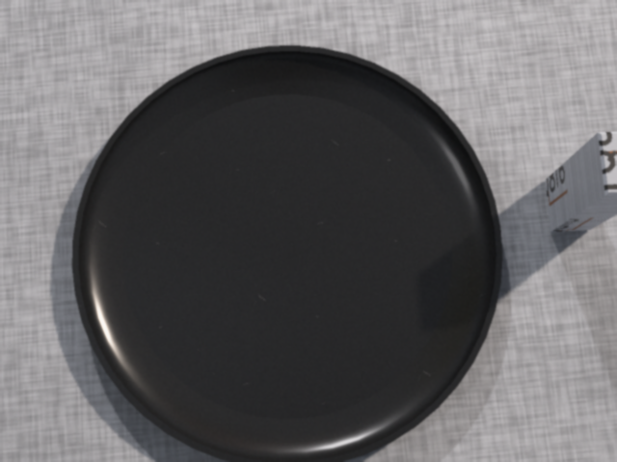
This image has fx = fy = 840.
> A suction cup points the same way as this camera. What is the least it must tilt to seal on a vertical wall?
79 degrees.
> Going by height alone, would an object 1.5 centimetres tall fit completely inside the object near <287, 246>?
No.
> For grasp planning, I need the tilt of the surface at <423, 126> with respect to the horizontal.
23 degrees.
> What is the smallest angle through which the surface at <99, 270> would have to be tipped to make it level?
22 degrees.
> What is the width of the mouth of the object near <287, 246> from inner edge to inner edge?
14.3 centimetres.
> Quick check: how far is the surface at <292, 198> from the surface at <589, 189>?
10.1 centimetres.
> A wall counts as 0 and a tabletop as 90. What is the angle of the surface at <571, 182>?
0 degrees.
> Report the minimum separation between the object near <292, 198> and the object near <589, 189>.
2.0 centimetres.
